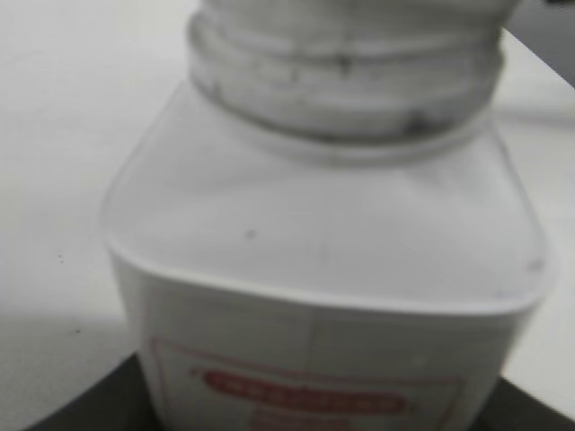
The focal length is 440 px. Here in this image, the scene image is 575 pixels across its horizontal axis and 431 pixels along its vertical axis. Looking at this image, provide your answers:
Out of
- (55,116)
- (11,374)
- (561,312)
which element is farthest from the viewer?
(55,116)

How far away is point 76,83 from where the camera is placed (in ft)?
0.752

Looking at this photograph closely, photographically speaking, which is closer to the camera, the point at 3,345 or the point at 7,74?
the point at 3,345

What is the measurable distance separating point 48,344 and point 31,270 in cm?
2.9

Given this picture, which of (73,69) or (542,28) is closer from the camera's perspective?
(73,69)

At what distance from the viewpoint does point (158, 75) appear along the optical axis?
0.817 feet

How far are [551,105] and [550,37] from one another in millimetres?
146

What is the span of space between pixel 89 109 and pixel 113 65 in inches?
1.88

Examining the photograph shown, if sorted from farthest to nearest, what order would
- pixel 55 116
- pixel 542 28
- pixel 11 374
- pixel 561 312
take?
1. pixel 542 28
2. pixel 55 116
3. pixel 561 312
4. pixel 11 374

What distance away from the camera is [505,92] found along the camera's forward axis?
29.4cm

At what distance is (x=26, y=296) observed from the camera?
13.6cm

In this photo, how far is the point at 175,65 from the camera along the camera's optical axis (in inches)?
10.26

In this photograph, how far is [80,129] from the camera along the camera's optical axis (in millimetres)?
201

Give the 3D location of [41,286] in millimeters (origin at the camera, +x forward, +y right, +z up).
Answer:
(140, -78, -26)

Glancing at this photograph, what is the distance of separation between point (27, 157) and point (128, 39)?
124 millimetres

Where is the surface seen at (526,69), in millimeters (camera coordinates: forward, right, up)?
(329, 175, 99)

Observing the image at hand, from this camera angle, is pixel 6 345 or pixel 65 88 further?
pixel 65 88

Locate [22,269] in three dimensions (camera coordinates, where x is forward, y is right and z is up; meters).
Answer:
(0.143, -0.086, -0.022)

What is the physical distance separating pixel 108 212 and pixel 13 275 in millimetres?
37

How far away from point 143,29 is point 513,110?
0.787ft

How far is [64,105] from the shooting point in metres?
0.213

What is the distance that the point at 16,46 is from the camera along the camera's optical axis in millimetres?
245

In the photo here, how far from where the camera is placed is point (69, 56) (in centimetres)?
24.7
